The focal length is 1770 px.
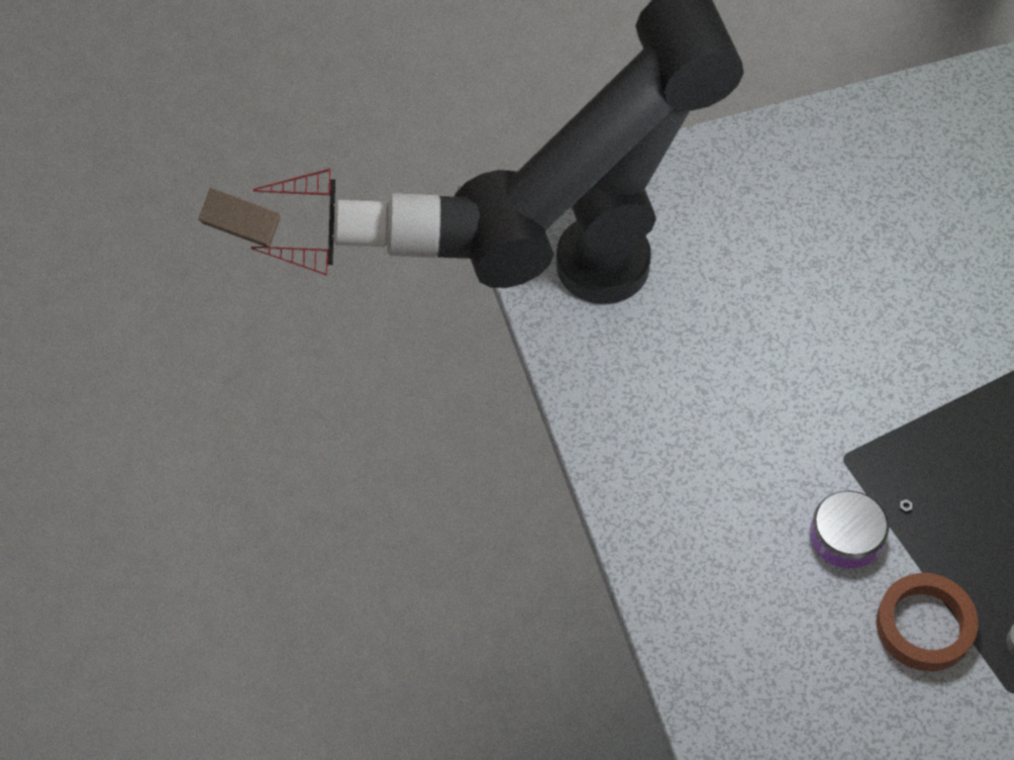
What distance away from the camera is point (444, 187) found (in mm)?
3306

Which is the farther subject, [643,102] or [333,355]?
[333,355]

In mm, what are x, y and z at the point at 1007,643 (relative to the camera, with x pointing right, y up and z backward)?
(549, -289, -1936)

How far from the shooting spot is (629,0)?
3.541 m

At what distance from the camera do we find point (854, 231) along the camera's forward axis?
2.226 m

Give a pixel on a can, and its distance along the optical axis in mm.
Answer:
[849, 529], 1973 mm

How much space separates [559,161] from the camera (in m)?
1.893

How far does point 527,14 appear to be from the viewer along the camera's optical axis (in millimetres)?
3524

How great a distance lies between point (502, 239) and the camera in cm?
188.6

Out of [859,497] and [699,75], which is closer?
[699,75]

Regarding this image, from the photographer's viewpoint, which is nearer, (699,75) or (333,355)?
(699,75)

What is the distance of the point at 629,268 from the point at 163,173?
4.721 feet

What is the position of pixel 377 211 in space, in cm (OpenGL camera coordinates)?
(-14.0, 18.3, -191.1)

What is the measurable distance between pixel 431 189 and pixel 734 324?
1.255 metres

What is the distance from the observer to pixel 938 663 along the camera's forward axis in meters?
1.904

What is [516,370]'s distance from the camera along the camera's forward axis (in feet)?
10.165

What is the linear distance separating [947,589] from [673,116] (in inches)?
23.66

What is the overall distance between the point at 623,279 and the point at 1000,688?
2.123 ft
